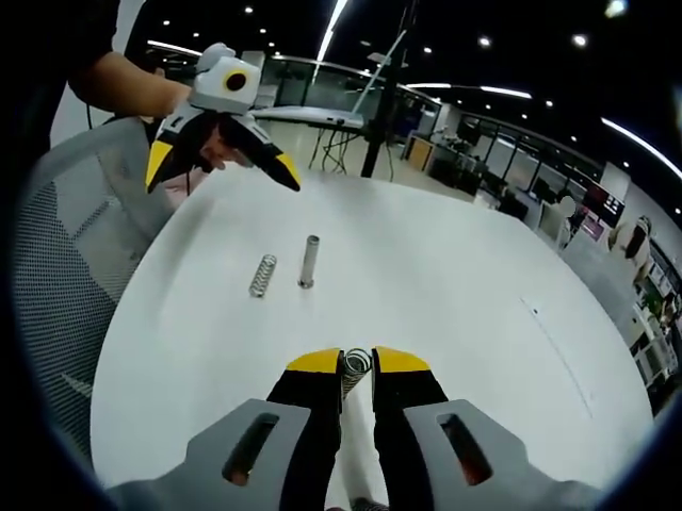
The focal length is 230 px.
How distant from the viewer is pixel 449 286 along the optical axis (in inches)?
11.51

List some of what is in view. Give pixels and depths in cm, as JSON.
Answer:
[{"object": "fitted spring", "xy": [357, 367], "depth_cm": 11.1}]

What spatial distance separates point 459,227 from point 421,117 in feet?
19.641

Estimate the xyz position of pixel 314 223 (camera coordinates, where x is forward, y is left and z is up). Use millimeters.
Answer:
(340, 55, 43)

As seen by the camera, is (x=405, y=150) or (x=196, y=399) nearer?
(x=196, y=399)

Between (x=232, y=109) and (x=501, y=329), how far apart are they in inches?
16.39

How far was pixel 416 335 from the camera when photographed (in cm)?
21.1

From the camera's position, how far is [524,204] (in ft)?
11.942

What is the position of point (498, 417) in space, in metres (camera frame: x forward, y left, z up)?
(0.137, -0.143, -0.162)

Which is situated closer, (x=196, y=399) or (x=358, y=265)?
(x=196, y=399)

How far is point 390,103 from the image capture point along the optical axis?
54.9cm

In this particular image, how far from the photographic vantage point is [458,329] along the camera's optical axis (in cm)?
22.9

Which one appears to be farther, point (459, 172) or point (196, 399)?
point (459, 172)

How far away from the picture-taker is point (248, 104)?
18.2 centimetres

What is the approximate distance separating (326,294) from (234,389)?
132 mm

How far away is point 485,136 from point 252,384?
665.8cm

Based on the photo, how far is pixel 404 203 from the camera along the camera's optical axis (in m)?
0.515

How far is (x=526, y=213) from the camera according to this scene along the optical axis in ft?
11.806
